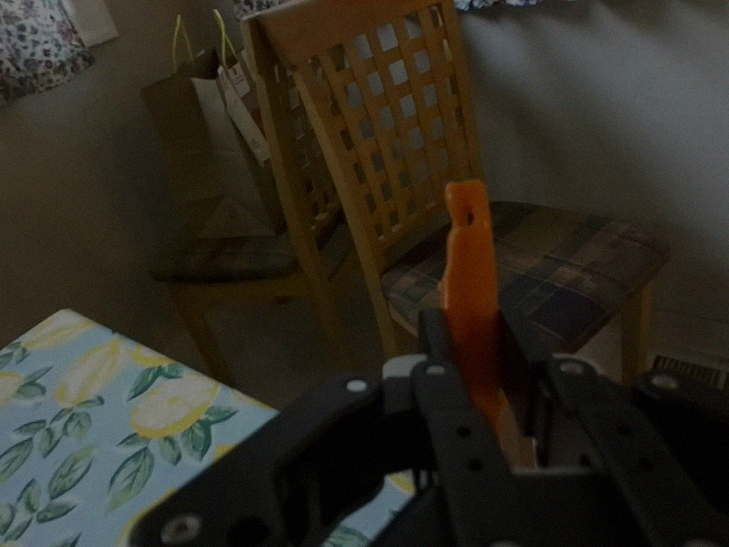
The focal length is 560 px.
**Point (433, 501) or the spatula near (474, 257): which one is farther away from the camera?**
The spatula near (474, 257).

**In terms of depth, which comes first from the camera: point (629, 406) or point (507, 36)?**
Point (629, 406).

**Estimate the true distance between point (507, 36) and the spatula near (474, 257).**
119.7 cm.

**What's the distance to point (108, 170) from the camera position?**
152.0 cm.

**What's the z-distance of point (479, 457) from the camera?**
9.0 cm.

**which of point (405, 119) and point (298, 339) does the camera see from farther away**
Point (298, 339).

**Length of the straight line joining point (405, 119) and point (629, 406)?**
109.8 cm.

